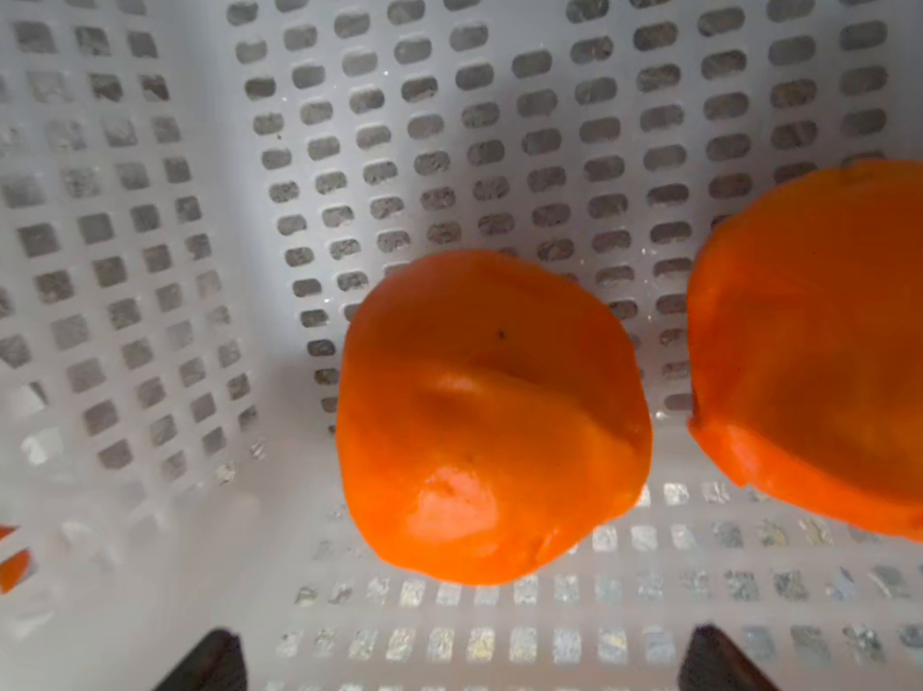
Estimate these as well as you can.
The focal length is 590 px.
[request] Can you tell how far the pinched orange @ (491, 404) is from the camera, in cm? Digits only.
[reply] 12
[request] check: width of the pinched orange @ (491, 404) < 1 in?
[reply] no
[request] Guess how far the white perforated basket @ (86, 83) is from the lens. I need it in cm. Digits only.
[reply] 15
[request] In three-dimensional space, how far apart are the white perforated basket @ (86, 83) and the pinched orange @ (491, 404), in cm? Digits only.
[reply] 13
